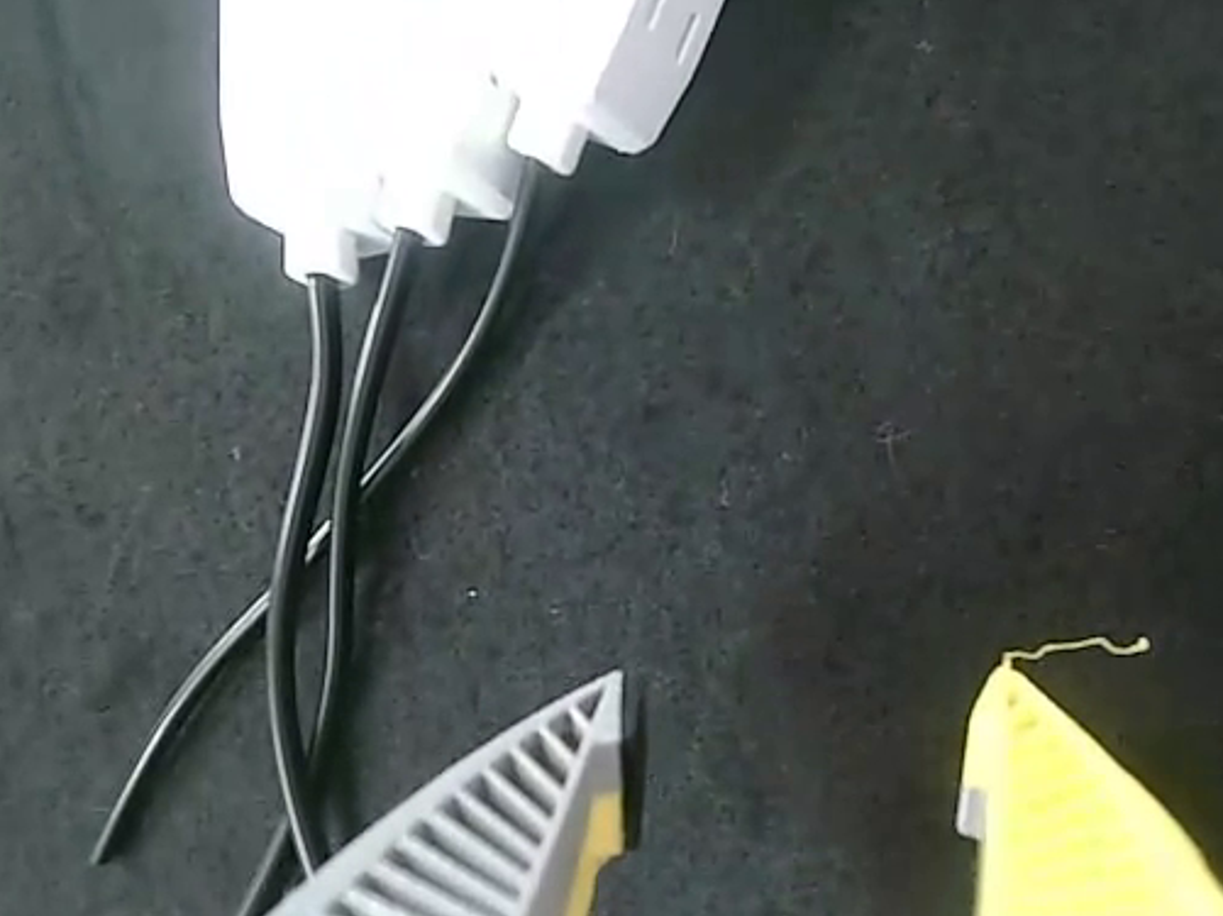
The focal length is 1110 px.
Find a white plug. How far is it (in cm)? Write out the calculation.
Pixel: (391, 81)
Edges: (220, 118), (667, 118)
Span in pixels = 667 - 220 = 447 px
True span: about 6.8 cm
Distance = focal length * true span / span in pixels = 1110 * 6.8 / 447 = 16.9 cm
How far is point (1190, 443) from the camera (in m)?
0.147
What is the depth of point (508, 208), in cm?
17.7
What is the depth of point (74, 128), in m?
0.218
